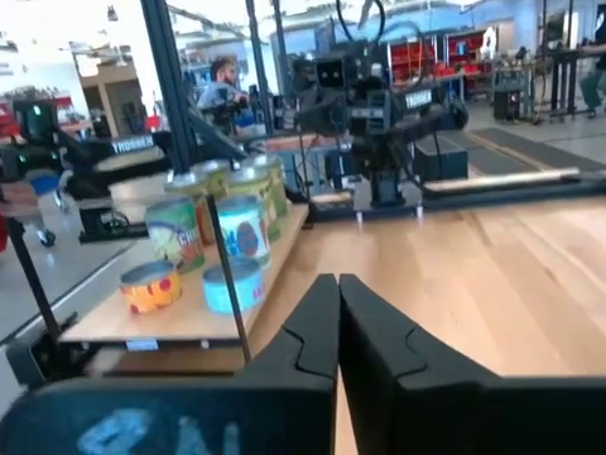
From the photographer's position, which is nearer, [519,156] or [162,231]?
[162,231]

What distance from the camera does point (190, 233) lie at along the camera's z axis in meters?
0.52

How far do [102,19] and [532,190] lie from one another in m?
4.49

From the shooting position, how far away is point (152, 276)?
45.2cm

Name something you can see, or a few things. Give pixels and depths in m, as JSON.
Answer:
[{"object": "cans", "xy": [245, 233], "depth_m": 0.469}]

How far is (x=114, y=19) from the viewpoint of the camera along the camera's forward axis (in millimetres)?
4012

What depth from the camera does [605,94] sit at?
496.2cm

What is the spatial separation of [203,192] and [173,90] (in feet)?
0.87

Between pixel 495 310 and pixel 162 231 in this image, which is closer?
pixel 495 310

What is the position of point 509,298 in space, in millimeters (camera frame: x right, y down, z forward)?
(224, 77, 442)

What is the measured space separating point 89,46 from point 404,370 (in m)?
4.89

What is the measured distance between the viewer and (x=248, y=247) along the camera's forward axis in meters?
0.47

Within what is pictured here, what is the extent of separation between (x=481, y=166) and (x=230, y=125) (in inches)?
109.50

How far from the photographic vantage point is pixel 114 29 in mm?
4048

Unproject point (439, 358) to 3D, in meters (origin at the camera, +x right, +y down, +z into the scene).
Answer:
(0.021, 0.020, 0.062)

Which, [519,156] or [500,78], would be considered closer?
[519,156]

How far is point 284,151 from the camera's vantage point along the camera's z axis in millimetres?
2082

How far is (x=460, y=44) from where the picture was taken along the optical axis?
471.3 centimetres
